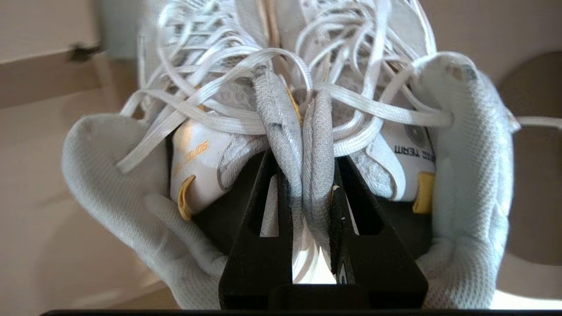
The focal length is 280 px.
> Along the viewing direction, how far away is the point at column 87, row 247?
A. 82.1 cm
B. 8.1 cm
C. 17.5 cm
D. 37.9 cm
D.
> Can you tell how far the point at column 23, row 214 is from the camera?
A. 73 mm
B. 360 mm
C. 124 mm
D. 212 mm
B.
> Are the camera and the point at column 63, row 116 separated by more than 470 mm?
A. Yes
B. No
B.
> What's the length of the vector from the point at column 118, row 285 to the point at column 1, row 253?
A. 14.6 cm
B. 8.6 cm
A.
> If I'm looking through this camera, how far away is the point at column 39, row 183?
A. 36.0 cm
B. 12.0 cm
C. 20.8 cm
A.
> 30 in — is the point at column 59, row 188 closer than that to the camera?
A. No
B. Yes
B.
